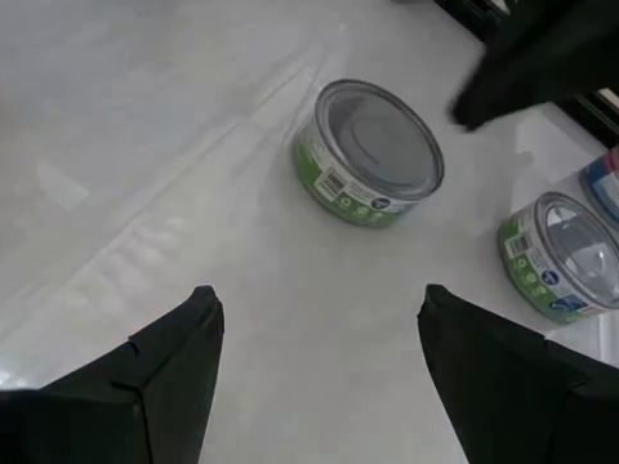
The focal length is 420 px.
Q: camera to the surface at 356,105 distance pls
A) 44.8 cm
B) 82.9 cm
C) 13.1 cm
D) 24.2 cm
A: D) 24.2 cm
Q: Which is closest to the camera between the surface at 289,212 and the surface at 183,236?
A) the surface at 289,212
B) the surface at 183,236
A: B) the surface at 183,236
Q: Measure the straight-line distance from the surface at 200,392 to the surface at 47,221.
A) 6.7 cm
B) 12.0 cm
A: B) 12.0 cm
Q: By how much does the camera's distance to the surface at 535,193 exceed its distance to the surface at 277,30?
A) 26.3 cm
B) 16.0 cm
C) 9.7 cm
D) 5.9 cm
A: D) 5.9 cm
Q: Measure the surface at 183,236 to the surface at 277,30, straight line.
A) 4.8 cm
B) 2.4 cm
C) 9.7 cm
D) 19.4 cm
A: D) 19.4 cm
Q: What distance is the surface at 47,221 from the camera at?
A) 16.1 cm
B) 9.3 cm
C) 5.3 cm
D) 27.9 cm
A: A) 16.1 cm
